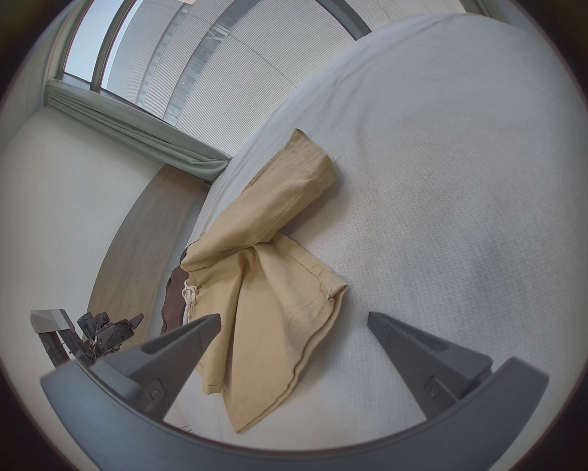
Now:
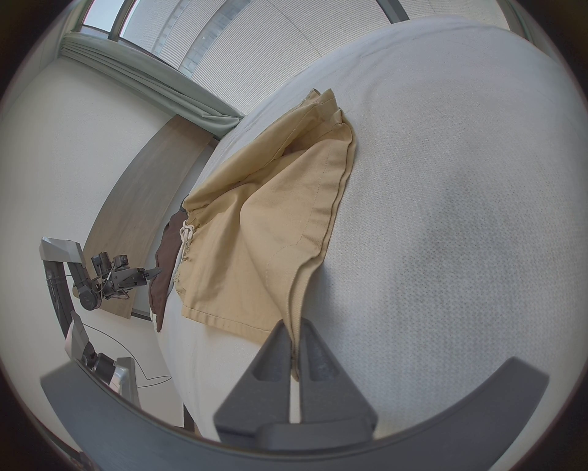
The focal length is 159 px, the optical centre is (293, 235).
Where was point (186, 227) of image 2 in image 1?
[187, 288]
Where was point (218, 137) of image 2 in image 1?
[209, 181]
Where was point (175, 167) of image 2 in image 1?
[171, 217]
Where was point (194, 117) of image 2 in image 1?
[183, 165]
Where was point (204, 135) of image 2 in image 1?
[196, 181]
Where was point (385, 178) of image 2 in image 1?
[404, 257]
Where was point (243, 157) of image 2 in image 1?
[234, 228]
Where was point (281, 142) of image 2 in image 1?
[274, 213]
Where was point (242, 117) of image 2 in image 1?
[229, 159]
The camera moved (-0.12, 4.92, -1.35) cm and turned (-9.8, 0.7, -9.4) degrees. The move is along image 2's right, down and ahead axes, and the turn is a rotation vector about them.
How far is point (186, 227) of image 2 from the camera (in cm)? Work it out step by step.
Match in image 1: (187, 288)
Lens distortion: too large to triangulate
Depth by eye ~ 36.7 cm
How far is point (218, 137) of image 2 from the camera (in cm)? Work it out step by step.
Match in image 1: (209, 181)
Lens distortion: too large to triangulate
Depth by eye ~ 117.3 cm
